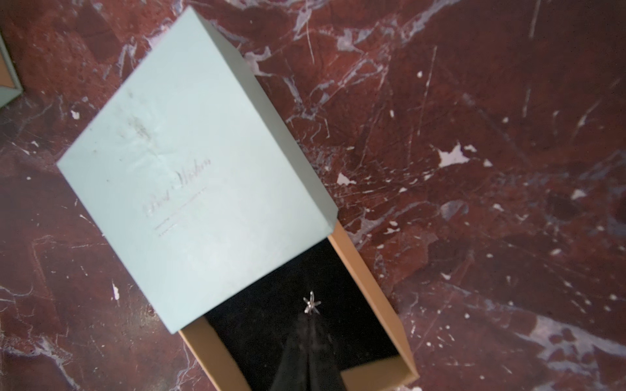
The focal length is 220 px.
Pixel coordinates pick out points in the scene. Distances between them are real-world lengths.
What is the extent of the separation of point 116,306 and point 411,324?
198 mm

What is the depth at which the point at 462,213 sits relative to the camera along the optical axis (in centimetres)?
10.4

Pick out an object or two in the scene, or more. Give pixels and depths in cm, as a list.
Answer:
- earring (310, 304): 10.3 cm
- box (196, 176): 8.8 cm

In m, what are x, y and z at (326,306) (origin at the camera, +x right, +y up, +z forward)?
(0.010, -0.048, 0.103)

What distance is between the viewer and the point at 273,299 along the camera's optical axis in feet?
0.36

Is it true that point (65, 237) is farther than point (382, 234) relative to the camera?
Yes

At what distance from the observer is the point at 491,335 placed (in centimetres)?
11.0

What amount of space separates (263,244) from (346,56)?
0.09 m

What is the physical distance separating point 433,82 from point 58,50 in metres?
0.21

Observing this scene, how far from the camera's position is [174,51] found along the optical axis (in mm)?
82

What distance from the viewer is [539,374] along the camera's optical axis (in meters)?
0.11

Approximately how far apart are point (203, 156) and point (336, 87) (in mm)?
68

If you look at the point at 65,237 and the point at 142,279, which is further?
the point at 65,237

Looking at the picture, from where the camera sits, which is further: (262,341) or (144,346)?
(144,346)

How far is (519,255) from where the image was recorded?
102 millimetres

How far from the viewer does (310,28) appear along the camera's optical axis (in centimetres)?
10.4

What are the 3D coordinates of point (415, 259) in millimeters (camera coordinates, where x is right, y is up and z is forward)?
(55, -30, 111)

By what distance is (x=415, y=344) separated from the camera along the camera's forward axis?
0.12 m
